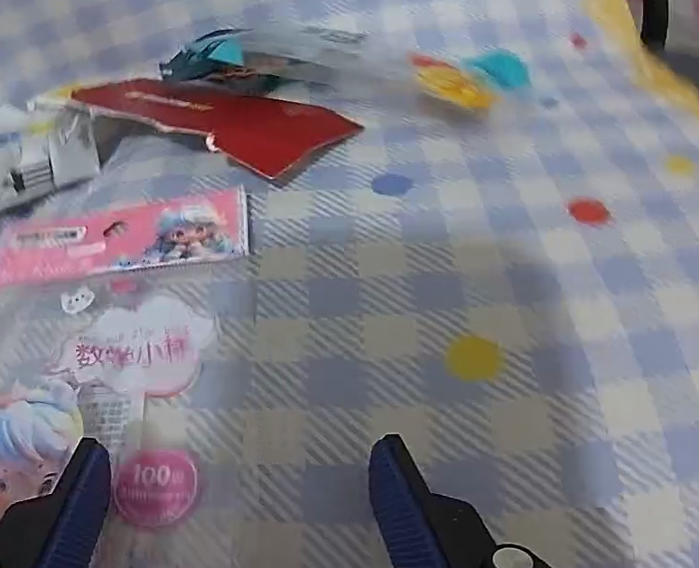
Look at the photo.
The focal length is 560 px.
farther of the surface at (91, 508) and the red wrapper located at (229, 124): red wrapper located at (229, 124)
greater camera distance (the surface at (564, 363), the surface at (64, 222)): surface at (64, 222)
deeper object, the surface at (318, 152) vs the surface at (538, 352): surface at (318, 152)
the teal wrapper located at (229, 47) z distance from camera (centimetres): 21.5
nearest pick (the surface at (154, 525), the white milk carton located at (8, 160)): surface at (154, 525)
